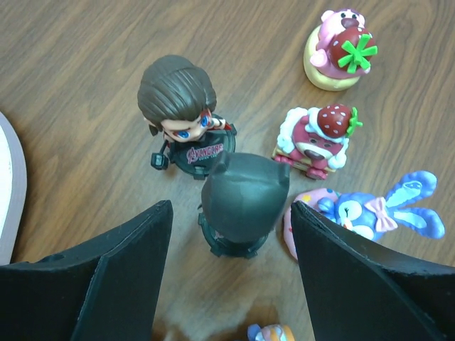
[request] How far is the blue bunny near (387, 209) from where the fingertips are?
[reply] 10 centimetres.
